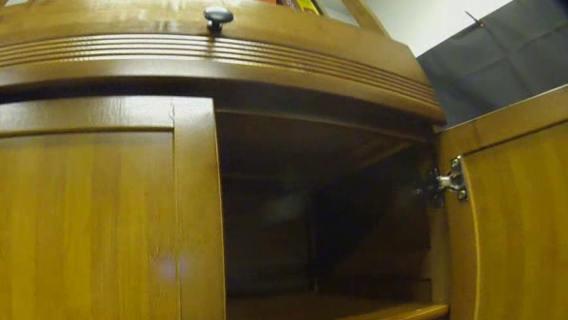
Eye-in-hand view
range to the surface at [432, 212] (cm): 34.1
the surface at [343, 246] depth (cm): 50.0
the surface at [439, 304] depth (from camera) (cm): 29.0
